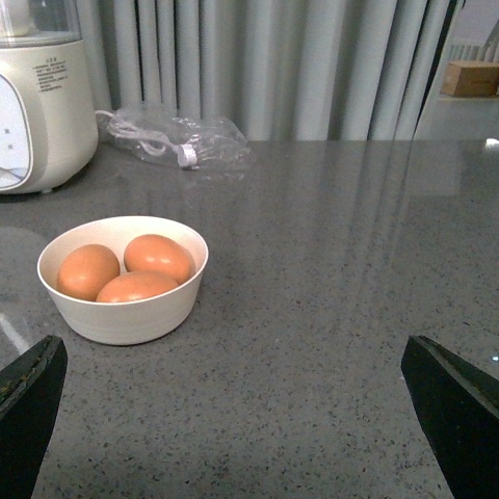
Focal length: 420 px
Would the test x < width / 2 evaluate to true for the white bowl at pixel (131, 322)?
A) yes B) no
-> A) yes
To remove the egg at pixel (149, 252) from the shot by discarding one half, right or left, which half goes?
A) right B) left
-> B) left
